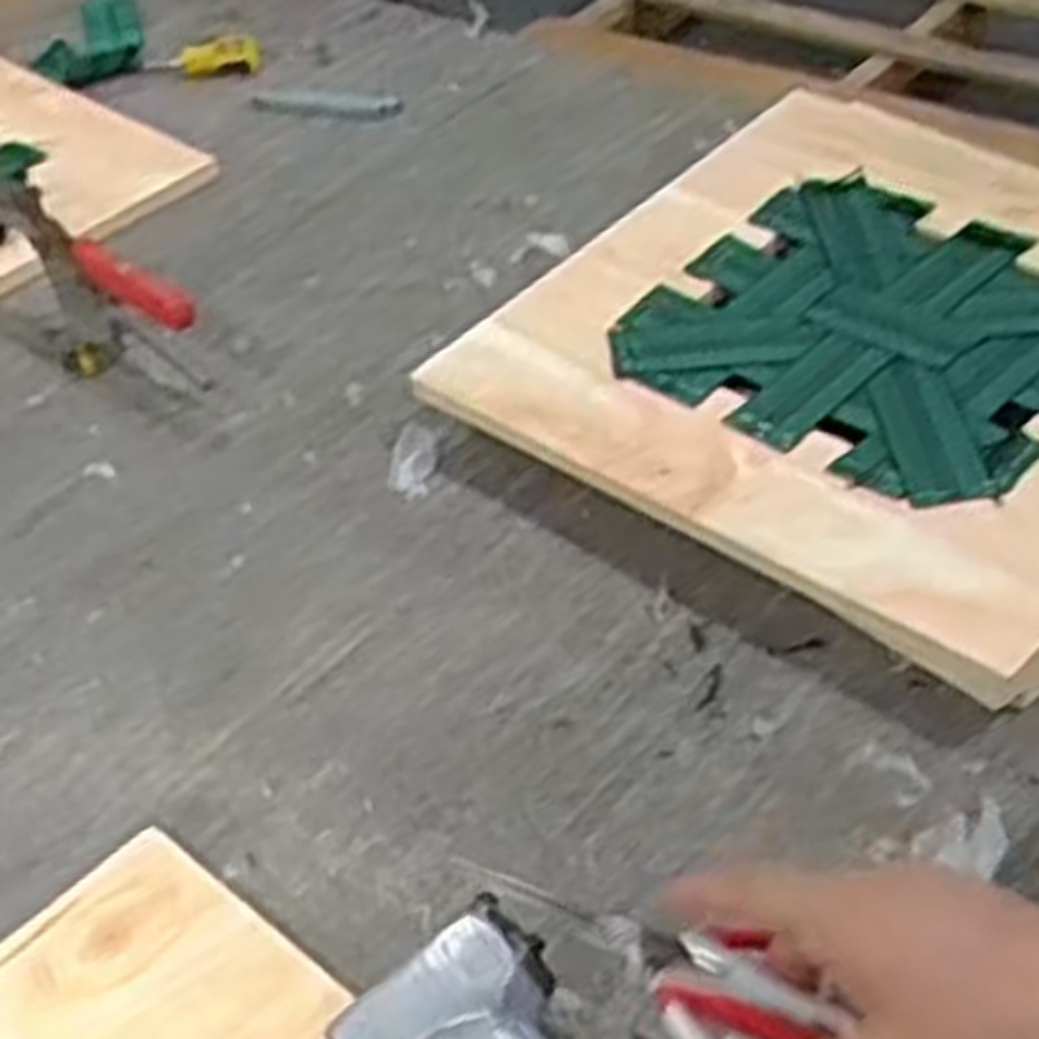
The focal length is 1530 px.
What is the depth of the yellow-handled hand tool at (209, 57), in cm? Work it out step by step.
Edges: (140, 67), (263, 57)
Physical size parallel to the image plane ≈ 10.6 cm
Size in pixels = √((263 - 140)² + (67 - 57)²) = 123 px
Distance = focal length × physical size / size in pixels = 1530 × 10.6 / 123 = 131.9 cm
